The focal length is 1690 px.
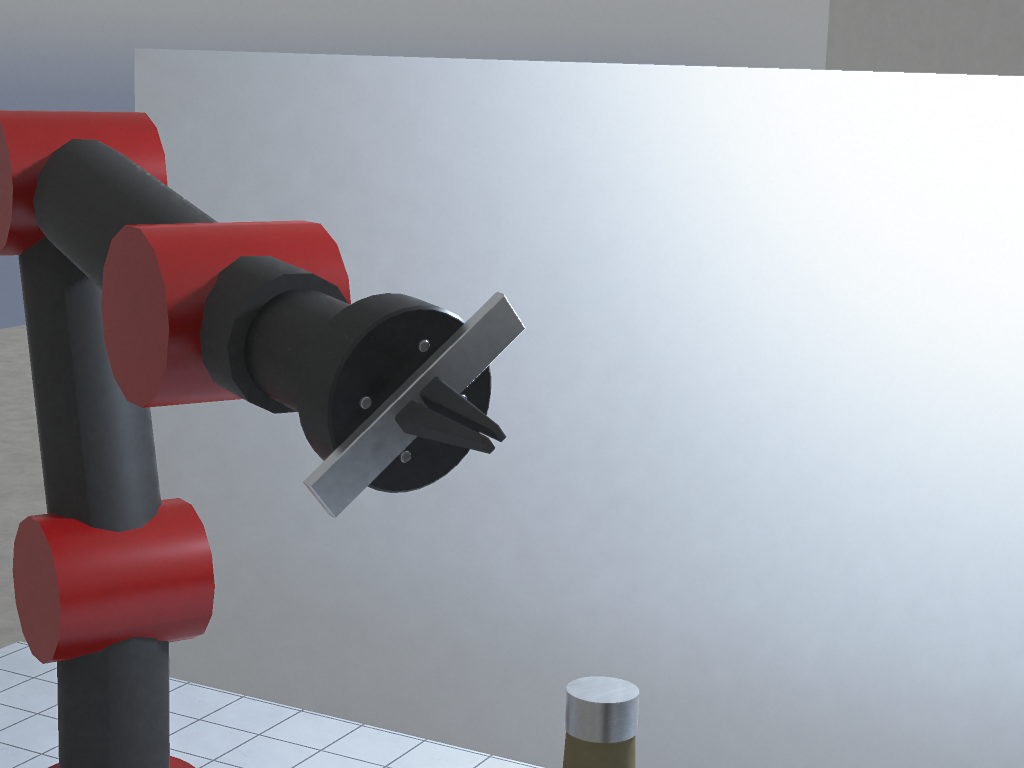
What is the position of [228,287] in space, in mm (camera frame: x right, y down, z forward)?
(-130, -44, 772)

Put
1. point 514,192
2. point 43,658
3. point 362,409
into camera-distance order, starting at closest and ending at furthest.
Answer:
point 362,409 < point 43,658 < point 514,192

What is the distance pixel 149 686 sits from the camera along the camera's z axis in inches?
39.81

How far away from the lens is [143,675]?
1007 mm

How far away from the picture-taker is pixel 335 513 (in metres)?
0.679

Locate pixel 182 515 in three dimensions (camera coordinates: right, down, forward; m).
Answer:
(-0.199, 0.079, 1.019)

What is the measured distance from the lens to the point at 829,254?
3.928 feet

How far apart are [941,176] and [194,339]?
1.939 feet

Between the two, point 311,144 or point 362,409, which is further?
point 311,144

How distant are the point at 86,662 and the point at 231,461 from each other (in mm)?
486

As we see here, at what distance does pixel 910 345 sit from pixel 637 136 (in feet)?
0.830

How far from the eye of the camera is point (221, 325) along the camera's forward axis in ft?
2.502

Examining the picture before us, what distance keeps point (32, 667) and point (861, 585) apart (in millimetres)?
648

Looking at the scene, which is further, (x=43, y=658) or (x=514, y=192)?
(x=514, y=192)

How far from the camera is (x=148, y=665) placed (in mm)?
1008

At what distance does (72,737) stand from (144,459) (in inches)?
6.77

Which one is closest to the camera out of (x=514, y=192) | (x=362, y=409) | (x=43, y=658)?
(x=362, y=409)

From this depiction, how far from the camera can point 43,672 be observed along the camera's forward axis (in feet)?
4.348

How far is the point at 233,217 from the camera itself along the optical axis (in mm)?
1432

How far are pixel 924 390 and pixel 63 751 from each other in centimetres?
62.2

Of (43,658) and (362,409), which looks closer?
(362,409)

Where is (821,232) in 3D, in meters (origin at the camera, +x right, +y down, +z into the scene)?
(0.220, -0.108, 1.197)

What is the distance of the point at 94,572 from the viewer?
97.0cm
